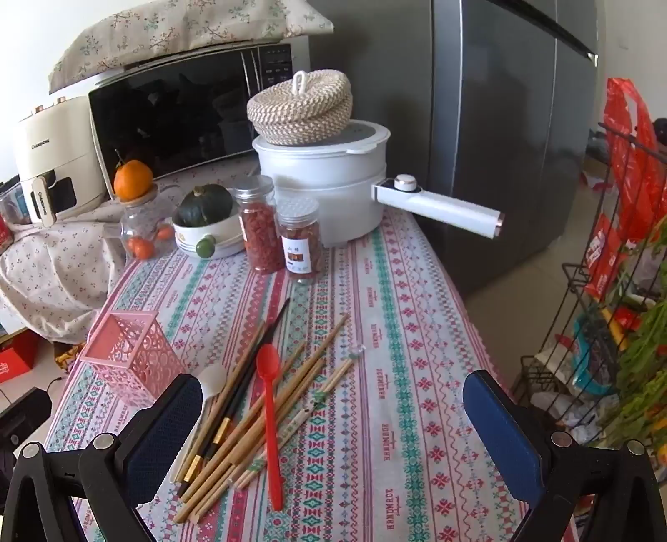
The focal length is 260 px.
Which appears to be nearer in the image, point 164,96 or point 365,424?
point 365,424

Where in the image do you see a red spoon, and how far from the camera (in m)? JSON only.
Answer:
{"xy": [269, 400], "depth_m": 0.295}

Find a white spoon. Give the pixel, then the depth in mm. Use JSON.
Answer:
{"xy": [213, 382], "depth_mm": 320}

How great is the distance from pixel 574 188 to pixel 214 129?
1.318m

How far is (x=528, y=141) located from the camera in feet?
2.015

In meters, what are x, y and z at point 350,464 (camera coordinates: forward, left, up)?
(0.252, -0.014, -0.172)

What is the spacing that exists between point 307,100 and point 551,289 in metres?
0.981

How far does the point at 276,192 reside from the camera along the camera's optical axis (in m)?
0.465

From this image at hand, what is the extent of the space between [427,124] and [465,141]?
0.085 meters

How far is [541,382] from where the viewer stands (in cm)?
37.0

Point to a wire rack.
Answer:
(605,313)

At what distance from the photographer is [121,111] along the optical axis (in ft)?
1.426

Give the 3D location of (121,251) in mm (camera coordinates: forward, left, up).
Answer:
(590, 496, 67)

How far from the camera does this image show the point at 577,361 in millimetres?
279

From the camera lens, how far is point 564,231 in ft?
3.804

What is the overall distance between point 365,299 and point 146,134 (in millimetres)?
545

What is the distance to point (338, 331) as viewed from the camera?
1.276ft

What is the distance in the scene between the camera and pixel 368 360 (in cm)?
35.0

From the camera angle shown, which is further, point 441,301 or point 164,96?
point 164,96

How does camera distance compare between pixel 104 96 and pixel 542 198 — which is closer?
pixel 104 96

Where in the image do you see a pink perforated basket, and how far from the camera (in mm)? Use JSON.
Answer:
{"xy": [131, 355], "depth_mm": 235}
